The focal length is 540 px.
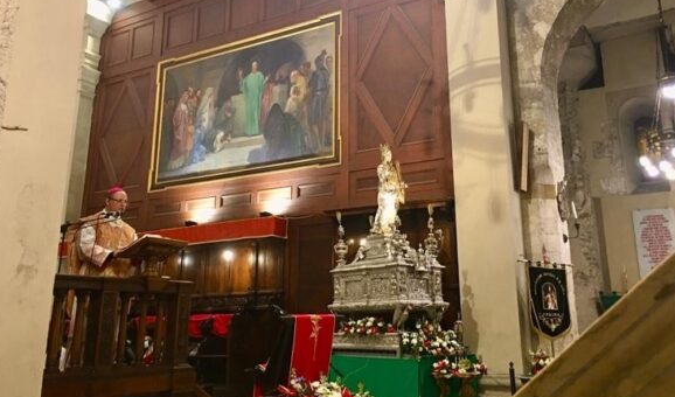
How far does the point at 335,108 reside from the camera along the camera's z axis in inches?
391

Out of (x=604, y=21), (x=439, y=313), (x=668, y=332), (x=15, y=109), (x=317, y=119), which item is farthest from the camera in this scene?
(x=604, y=21)

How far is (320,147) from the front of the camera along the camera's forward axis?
998cm

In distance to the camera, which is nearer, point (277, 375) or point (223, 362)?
point (277, 375)

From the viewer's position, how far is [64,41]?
2520 millimetres

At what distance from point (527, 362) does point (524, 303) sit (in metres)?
0.79

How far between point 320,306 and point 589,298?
7082 mm

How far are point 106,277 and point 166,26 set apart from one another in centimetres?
1082

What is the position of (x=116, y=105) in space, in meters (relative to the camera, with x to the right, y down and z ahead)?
(-5.24, -2.20, 12.94)

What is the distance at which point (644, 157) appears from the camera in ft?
39.1

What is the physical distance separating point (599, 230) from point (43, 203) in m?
13.1

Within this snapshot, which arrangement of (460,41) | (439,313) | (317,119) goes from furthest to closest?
(317,119), (460,41), (439,313)

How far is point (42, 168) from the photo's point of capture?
2.33 m

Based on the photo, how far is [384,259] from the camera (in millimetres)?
6859

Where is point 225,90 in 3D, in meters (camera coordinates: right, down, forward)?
(-2.34, -2.27, 11.42)

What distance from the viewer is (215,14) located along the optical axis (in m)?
12.1

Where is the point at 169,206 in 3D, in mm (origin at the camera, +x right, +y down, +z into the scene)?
(-3562, 164, 11543)

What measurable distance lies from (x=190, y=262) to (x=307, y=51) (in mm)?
4633

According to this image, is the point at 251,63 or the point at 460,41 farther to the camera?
the point at 251,63

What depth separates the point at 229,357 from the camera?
7.00 m

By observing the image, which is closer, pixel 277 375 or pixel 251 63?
pixel 277 375

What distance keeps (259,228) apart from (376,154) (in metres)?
2.43

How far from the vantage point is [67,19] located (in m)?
2.55
